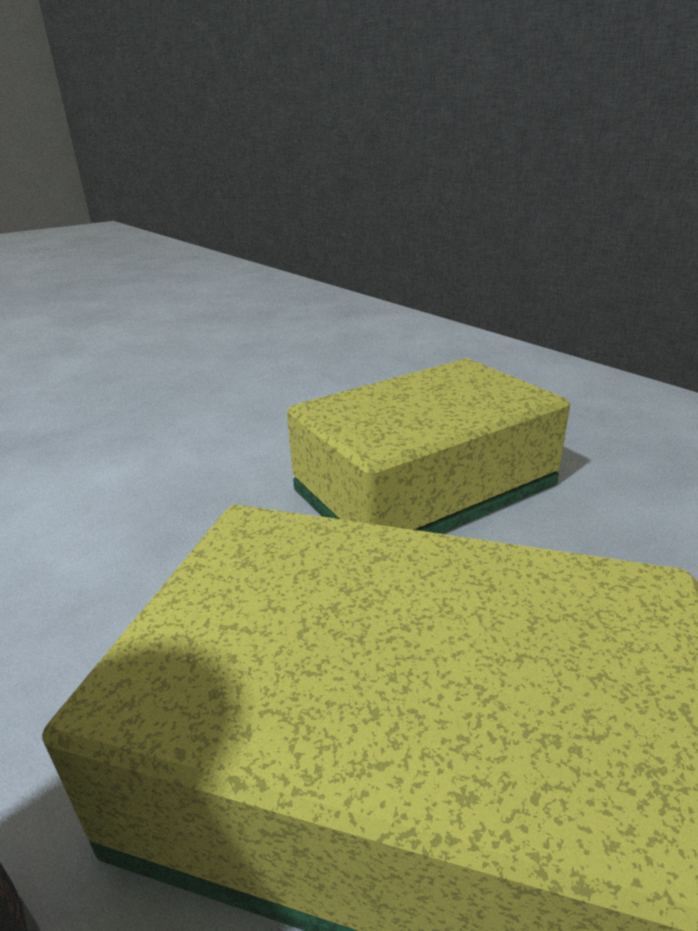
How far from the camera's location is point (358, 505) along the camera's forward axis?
19.0 centimetres

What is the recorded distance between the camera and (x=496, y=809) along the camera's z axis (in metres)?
0.09

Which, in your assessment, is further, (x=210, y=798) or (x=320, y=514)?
(x=320, y=514)

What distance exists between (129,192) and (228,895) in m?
3.21

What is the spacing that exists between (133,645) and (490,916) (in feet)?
0.25

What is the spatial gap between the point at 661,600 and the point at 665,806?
4.6cm

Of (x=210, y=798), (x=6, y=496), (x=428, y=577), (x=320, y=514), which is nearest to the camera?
(x=210, y=798)

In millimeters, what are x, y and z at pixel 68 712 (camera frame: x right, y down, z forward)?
(-49, 43, 103)

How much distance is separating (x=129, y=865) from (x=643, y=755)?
96 millimetres

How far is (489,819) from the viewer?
8.5 centimetres

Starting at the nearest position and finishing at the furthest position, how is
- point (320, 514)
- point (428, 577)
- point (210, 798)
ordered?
point (210, 798) → point (428, 577) → point (320, 514)

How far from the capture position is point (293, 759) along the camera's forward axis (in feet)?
0.31

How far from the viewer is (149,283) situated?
22.59 inches

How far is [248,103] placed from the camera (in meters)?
2.37

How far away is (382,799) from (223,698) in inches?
1.30

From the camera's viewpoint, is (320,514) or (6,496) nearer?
(320,514)

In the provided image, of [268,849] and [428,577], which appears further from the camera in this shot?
[428,577]

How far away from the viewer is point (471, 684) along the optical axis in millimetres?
106

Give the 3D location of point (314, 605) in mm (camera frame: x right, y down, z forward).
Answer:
(-7, 29, 124)

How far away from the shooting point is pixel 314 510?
0.737 feet

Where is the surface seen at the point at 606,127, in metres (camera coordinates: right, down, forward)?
(0.822, -1.078, 1.896)

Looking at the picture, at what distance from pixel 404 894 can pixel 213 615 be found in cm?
6.0

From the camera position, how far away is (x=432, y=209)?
224.9 centimetres
